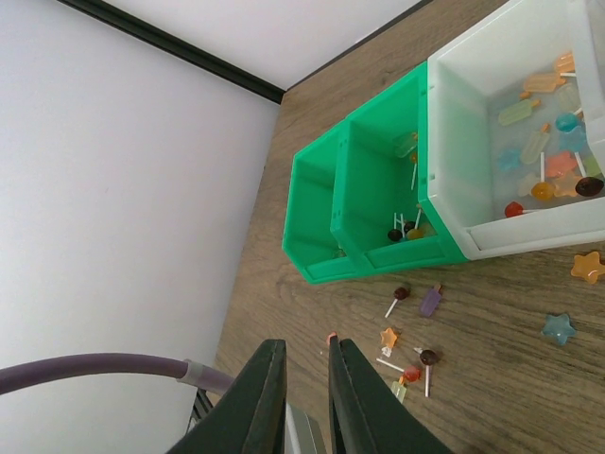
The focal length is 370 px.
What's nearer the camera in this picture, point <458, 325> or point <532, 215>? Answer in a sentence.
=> Between point <458, 325> and point <532, 215>, the one that comes first in depth is point <532, 215>.
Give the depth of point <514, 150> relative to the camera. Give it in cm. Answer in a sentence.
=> The camera's distance to point <514, 150> comes out to 32.1 centimeters.
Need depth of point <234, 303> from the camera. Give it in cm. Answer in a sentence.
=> Measured from the camera, point <234, 303> is 79.6 centimeters away.
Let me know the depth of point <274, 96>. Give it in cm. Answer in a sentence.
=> In camera coordinates, point <274, 96> has a depth of 91.4 centimeters.
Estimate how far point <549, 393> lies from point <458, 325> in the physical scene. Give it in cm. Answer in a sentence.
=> The vector from point <458, 325> to point <549, 393> has a length of 8.6 centimeters.
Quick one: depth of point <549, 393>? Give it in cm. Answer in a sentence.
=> The camera's distance to point <549, 393> comes out to 25.7 centimeters.
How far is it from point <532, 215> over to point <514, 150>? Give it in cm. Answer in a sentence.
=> A straight line from point <532, 215> to point <514, 150> would be 9.3 centimeters long.
